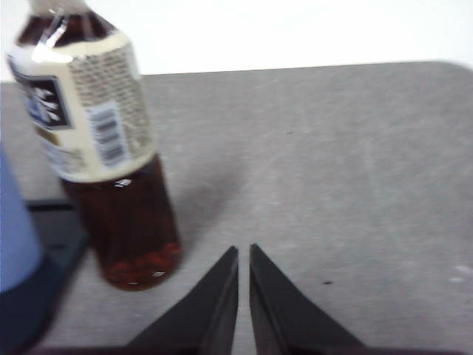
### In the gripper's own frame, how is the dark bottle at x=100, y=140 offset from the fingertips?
left 0.080 metres; up 0.023 metres; forward 0.078 metres

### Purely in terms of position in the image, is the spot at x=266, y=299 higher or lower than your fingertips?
lower

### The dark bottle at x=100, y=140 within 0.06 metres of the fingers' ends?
nope

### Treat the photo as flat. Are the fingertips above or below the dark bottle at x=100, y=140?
below

